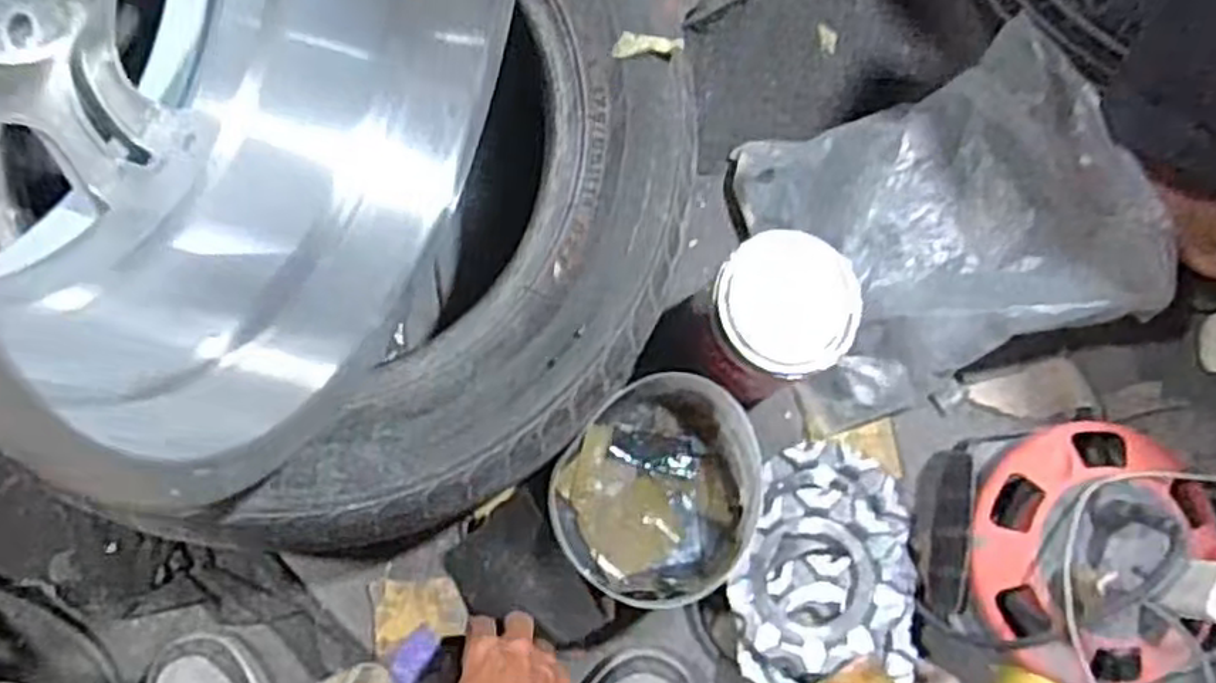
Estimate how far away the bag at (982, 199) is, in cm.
73.7
